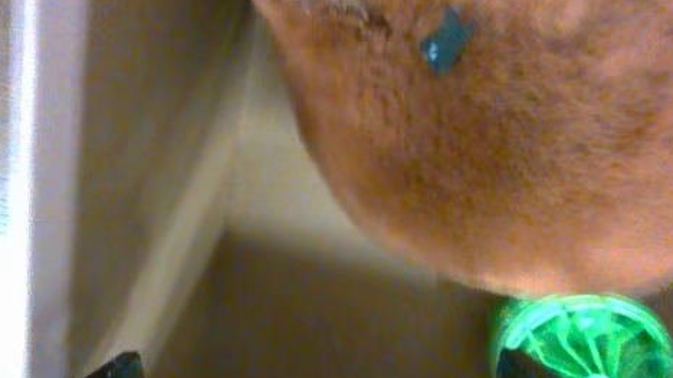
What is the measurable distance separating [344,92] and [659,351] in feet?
0.417

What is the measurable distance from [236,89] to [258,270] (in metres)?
0.067

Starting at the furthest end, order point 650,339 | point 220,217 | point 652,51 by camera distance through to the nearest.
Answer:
point 220,217 → point 650,339 → point 652,51

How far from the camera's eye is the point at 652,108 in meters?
0.077

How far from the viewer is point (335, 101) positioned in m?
0.089

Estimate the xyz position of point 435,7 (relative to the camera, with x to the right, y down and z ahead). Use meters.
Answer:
(0.016, -0.029, 0.077)

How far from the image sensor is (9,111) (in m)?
0.178

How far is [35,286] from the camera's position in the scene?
0.265 feet

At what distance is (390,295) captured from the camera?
171 mm

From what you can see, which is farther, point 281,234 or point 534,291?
point 281,234

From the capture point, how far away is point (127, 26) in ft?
0.288

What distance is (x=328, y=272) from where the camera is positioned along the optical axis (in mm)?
172

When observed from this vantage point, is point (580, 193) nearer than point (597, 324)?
Yes

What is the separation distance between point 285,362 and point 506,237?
0.121 metres

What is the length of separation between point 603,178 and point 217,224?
12.6cm

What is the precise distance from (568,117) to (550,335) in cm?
8.8

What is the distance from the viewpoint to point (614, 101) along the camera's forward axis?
0.078 m

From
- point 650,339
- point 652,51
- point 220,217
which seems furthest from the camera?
point 220,217

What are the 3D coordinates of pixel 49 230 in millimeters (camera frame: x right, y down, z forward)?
(-51, 7, 80)

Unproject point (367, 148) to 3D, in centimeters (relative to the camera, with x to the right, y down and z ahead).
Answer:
(0.6, -0.8, 9.1)

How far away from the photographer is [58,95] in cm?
7.6

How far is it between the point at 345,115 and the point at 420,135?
0.047ft

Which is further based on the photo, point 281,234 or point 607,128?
point 281,234
